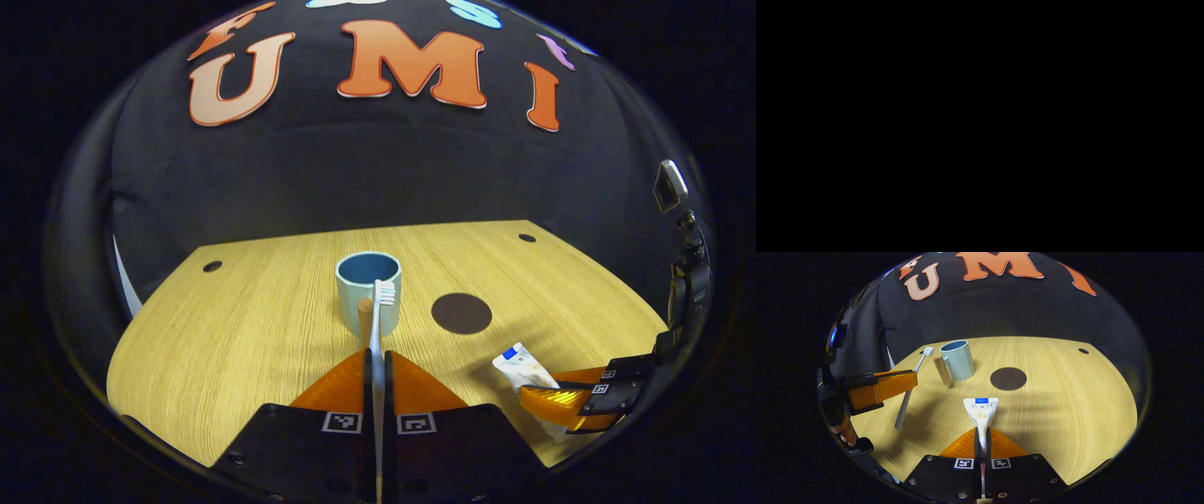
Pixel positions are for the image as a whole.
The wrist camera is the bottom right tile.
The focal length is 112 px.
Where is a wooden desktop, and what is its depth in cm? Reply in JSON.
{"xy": [1070, 399], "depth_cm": 19.2}
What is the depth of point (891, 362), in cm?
71.5
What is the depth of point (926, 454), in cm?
15.1
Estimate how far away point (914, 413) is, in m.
0.237
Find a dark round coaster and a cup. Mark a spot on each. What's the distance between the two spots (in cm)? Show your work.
Dark round coaster: pixel (1008, 379), depth ~ 27.9 cm
Cup: pixel (957, 360), depth ~ 26.2 cm
Offset across the image ~ 13.6 cm
Depth offset = 27.9 - 26.2 = 1.7 cm
Straight-line distance = sqrt(offset across the image**2 + depth offset**2) = sqrt(13.6**2 + 1.7**2) = 13.7 cm
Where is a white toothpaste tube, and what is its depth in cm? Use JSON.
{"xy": [981, 411], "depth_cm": 14.9}
